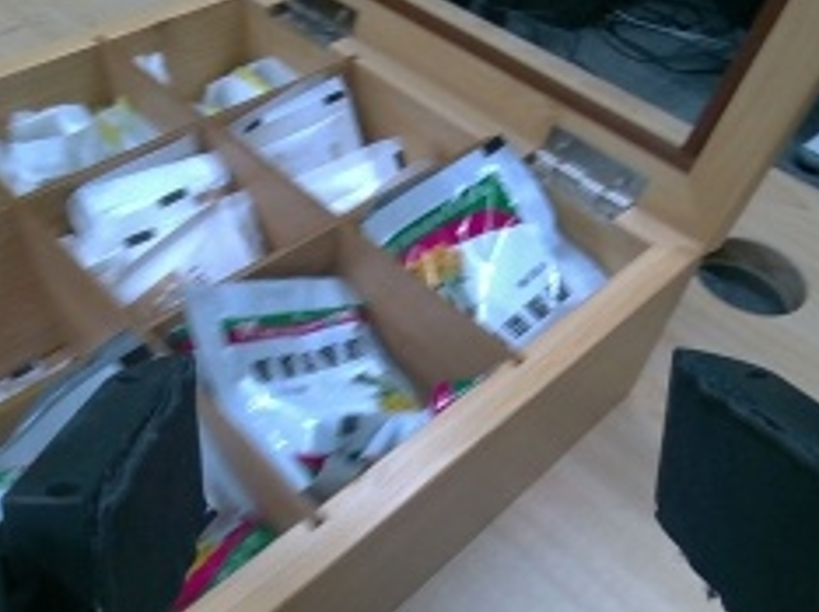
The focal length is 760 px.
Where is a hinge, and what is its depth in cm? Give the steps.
Position in the image: (575, 169)
Opposite edges: (542, 147), (632, 202)
Size in the image = sqrt((632 - 542)^2 + (202 - 147)^2) = 105 px
True size: about 3.6 cm
Depth = focal length * true size / size in the image = 760 * 3.6 / 105 = 26.1 cm
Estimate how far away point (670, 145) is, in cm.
23.5
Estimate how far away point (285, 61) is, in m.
0.320
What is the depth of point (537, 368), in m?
0.198
